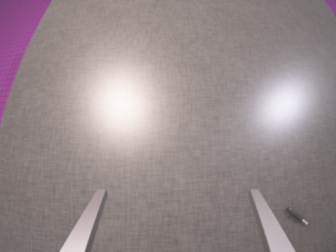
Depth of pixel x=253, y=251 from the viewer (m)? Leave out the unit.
0.226

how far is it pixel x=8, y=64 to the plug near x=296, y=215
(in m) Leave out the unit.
1.586

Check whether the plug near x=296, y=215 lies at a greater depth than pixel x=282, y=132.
No

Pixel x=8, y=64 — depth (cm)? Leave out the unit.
106.5

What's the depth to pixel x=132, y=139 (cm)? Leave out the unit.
27.8

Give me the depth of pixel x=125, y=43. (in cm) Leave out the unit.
34.2

